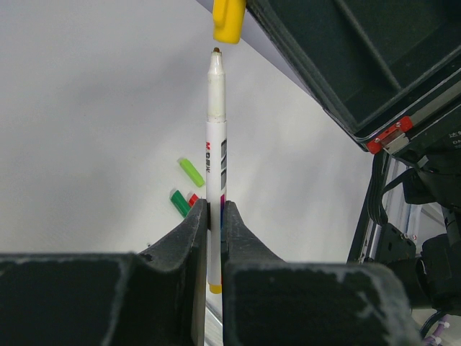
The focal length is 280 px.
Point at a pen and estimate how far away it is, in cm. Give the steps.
Position in the image: (217, 125)
Endpoints: (216, 47), (216, 293)
Size in pixels = 293 - 47 = 246 px
Physical size ~ 11.9 cm
Depth = focal length * physical size / size in pixels = 280 * 11.9 / 246 = 13.5 cm
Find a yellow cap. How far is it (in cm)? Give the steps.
Position in the image: (227, 11)
Endpoints: (213, 19), (242, 22)
Size in pixels = sqrt((242 - 213)**2 + (22 - 19)**2) = 29 px
Physical size ~ 1.1 cm
Depth = focal length * physical size / size in pixels = 280 * 1.1 / 29 = 10.6 cm
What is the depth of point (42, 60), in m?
0.354
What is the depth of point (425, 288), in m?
0.343
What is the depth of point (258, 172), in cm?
42.0
